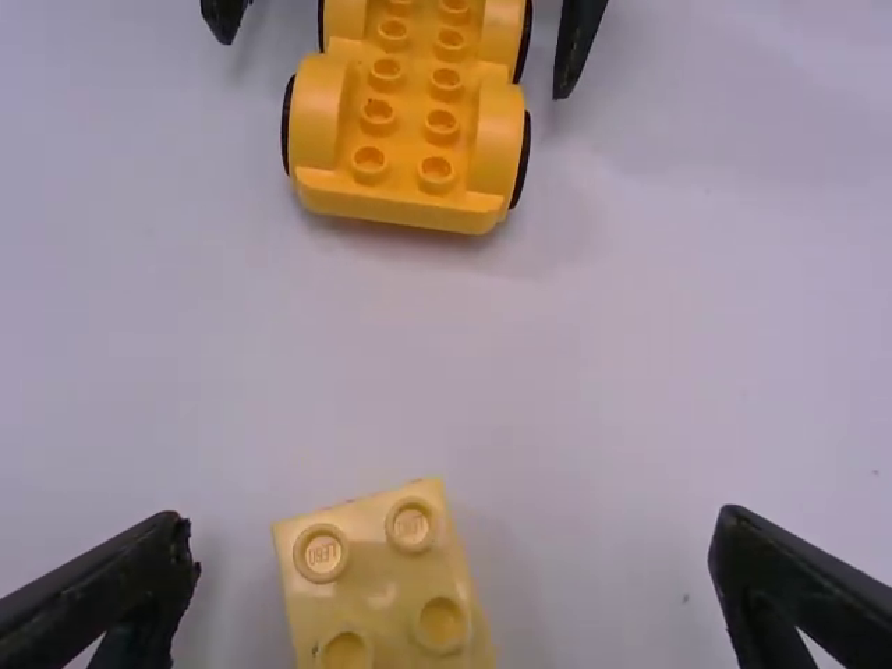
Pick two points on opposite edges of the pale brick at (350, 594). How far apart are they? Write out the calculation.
Physical span ≈ 3.2 cm
Edges: (286, 608), (468, 571)
Span in pixels = √((468 - 286)² + (608 - 571)²) = 186 px
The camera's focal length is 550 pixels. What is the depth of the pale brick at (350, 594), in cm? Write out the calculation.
Depth = focal length × physical span / span in pixels = 550 × 3.2 / 186 = 9.5 cm
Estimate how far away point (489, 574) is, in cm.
11.6
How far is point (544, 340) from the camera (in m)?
0.14
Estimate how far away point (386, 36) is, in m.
0.15
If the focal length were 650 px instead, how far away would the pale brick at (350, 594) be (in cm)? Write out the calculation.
Depth = focal length × physical span / span in pixels = 650 × 3.2 / 186 = 11.2 cm
